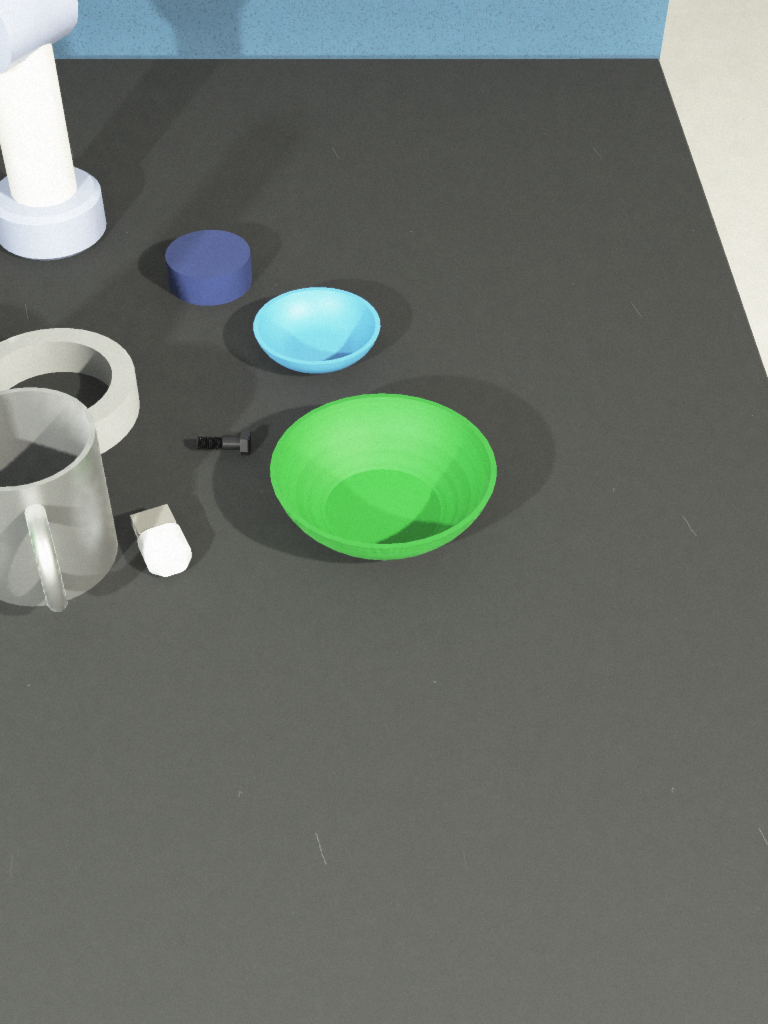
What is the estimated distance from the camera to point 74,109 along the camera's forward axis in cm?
108.0

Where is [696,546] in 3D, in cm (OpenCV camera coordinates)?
(17.2, 1.9, 73.9)

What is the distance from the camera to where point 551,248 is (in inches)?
37.16

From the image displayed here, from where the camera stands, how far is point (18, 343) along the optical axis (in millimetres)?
825

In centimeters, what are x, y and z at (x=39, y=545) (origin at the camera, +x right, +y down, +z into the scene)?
(-16.5, 1.6, 64.0)

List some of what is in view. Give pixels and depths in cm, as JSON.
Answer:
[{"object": "bowl", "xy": [383, 475], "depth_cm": 77.2}, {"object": "bolt", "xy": [227, 443], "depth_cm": 78.4}]

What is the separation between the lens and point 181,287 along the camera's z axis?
2.918 ft

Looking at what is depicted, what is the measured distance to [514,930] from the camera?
1.891 feet

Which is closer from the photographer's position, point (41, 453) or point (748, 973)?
point (748, 973)

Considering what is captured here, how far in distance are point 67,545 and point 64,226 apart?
31.5 cm

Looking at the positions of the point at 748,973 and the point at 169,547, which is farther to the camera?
the point at 169,547

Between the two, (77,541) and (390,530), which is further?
(390,530)

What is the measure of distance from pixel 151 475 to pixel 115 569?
75 millimetres

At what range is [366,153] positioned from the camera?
1034 mm

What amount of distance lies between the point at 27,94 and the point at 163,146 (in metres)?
0.192

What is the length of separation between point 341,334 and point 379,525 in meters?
0.175

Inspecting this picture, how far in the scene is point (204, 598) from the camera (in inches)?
27.94

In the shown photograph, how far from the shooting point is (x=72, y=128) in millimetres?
1058
